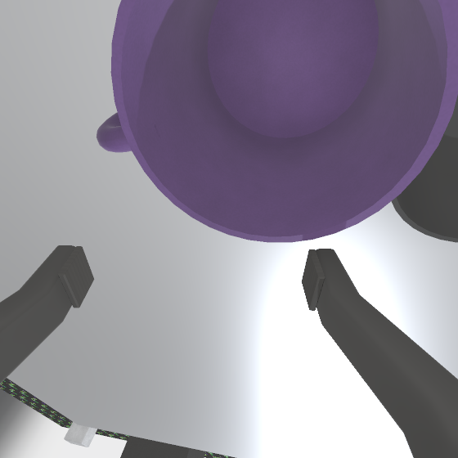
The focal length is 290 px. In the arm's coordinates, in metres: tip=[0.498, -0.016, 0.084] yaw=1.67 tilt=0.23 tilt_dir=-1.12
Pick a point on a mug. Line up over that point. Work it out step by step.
Mug: at (282, 106)
Spot straight below the gripper: (244, 150)
Error right in the image ~ 0.021 m
Error up in the image ~ 0.032 m
Image right, in the arm's axes = (cos(yaw), sin(yaw)) = (cos(1.67), sin(1.67)) = (-0.099, 0.995)
Image up, in the arm's axes = (-sin(yaw), cos(yaw)) = (-0.995, -0.099)
Move = error right * image right + error up * image up = 0.021 * (-0.099, 0.995) + 0.032 * (-0.995, -0.099) = (-0.034, 0.018) m
New position = tip + move = (0.498, -0.016) + (-0.034, 0.018) = (0.464, 0.002) m
Distance to move = sqrt((-0.034)**2 + 0.018**2) = 0.038 m
Lined up to begin with (within 0.02 m)? 0.038 >= 0.02, so no
